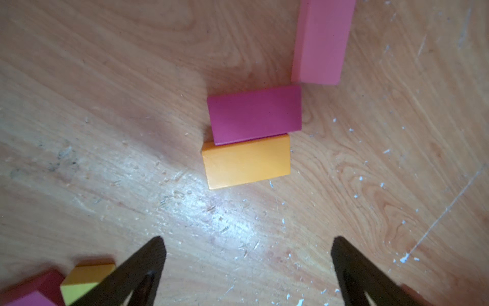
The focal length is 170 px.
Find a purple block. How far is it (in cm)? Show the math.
Position in the image: (253, 115)
Opposite edges: (210, 121), (301, 108)
Size in the image = √((301 − 210)² + (121 − 108)²) = 92 px
Physical size ≈ 5.9 cm
Distance = focal length × physical size ÷ size in the image = 170 × 5.9 ÷ 92 = 10.9 cm
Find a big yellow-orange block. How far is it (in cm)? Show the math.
Position in the image: (242, 163)
Opposite edges: (204, 166), (290, 157)
Size in the image = √((290 − 204)² + (166 − 157)²) = 86 px
Physical size ≈ 5.9 cm
Distance = focal length × physical size ÷ size in the image = 170 × 5.9 ÷ 86 = 11.7 cm
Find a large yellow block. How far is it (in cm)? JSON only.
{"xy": [85, 276], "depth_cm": 12.8}
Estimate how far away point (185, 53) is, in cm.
10.4
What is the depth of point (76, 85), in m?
0.099
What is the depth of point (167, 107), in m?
0.111
